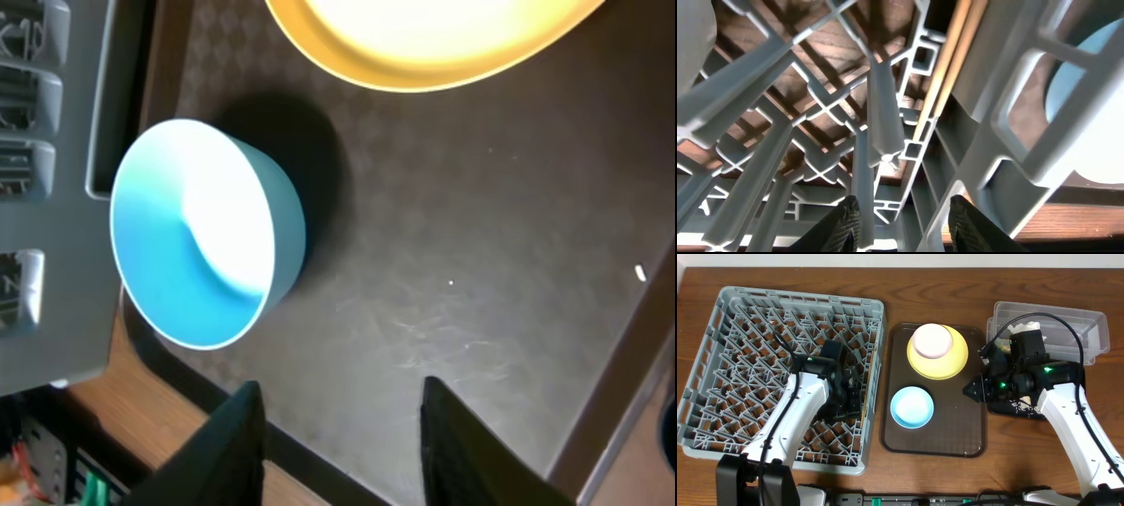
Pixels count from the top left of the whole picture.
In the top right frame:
Moving straight along its axis, the tool tip reaches the level of the wall lattice at (957, 140) after 6 centimeters.
Measured left/right from the fingertips, the wall lattice at (957, 140) sits 4 centimeters to the right.
